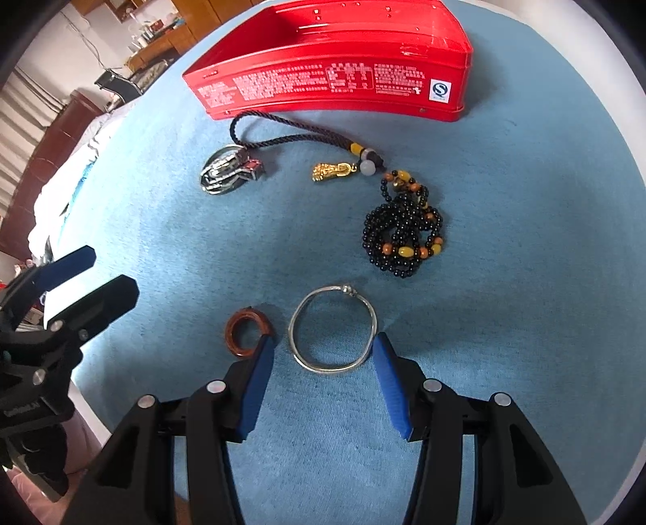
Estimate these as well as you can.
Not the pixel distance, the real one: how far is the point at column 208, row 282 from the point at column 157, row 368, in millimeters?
79 millimeters.
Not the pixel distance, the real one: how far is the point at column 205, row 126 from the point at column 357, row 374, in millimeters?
266 millimeters.
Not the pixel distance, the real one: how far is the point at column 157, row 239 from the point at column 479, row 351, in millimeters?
241 millimeters.
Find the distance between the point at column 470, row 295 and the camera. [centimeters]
11.8 centimeters.
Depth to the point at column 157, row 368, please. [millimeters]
142 millimeters.
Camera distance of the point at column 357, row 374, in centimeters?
11.9 centimeters.
